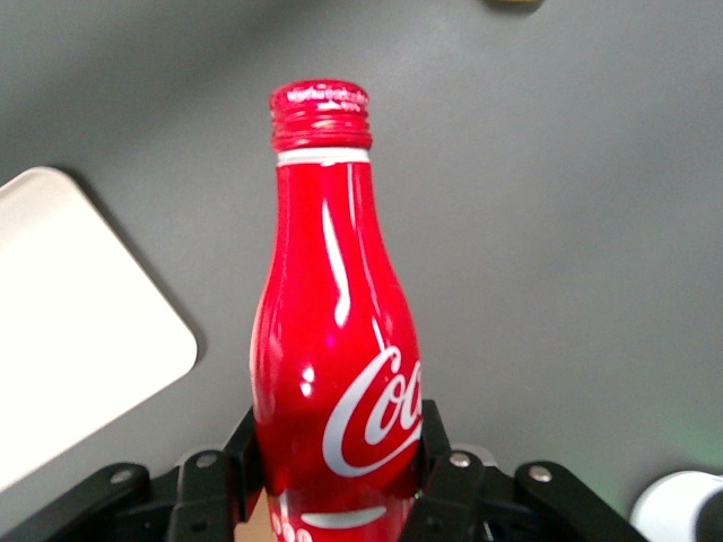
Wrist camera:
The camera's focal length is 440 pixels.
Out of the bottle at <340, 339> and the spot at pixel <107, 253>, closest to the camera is the bottle at <340, 339>.
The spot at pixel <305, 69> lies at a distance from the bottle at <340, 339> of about 42 centimetres.
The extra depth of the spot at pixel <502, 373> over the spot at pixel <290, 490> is 42 centimetres.
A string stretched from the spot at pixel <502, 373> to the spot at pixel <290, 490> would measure 47 centimetres.
